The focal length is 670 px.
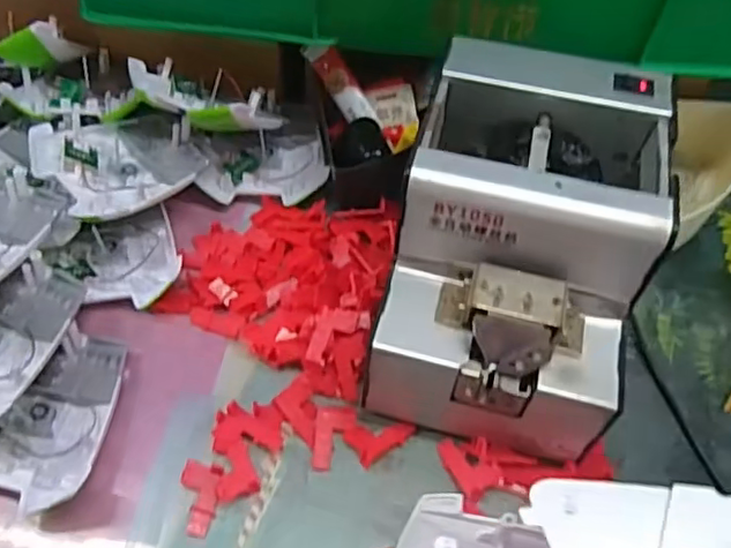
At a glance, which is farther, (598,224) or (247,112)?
(247,112)

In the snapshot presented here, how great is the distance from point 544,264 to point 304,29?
224mm

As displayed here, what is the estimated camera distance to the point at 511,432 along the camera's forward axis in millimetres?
368

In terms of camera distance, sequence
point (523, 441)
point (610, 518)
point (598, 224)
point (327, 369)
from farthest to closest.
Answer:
point (327, 369) > point (523, 441) > point (598, 224) > point (610, 518)

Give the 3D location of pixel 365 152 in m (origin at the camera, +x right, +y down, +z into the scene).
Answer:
(0.000, -0.082, 0.453)

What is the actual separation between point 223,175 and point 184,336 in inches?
5.11

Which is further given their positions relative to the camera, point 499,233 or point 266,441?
point 266,441

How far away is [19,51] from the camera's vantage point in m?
0.461

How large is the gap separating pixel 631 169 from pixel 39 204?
14.47 inches

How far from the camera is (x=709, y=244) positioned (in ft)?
1.615

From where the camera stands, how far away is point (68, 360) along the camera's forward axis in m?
0.404

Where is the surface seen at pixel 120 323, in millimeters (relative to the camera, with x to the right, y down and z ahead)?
(-158, 32, 427)

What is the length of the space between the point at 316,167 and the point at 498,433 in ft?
0.759

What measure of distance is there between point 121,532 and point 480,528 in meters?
0.211

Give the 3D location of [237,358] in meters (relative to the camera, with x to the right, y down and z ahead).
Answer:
(-0.081, 0.053, 0.418)

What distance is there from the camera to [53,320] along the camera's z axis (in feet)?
1.302

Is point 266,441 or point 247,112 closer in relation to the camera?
point 266,441

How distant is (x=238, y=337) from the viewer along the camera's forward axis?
0.419 m

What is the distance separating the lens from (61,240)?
1.425 ft

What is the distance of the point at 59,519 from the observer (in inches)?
14.45

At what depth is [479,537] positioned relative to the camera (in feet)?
0.826

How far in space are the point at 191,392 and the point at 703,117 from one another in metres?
0.410

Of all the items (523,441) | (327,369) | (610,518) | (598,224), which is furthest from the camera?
(327,369)
